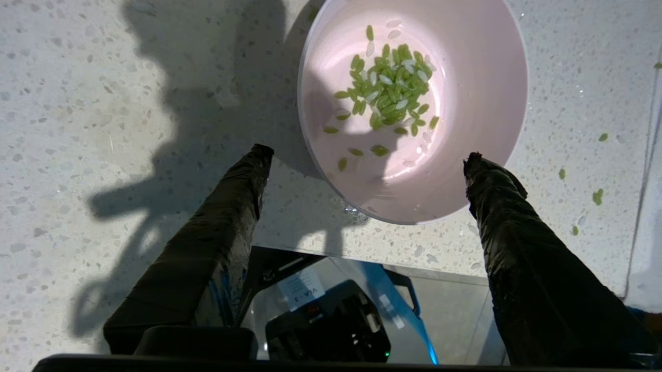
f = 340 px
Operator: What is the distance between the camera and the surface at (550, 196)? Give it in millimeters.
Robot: 277 millimeters.
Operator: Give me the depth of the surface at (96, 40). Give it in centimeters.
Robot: 14.9 centimeters.
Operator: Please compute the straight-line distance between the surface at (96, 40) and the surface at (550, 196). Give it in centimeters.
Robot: 32.3 centimeters.
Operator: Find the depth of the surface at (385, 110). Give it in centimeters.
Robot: 19.8 centimeters.
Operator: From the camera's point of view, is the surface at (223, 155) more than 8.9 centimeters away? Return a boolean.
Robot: True
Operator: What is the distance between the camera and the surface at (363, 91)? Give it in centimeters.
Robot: 19.2 centimeters.
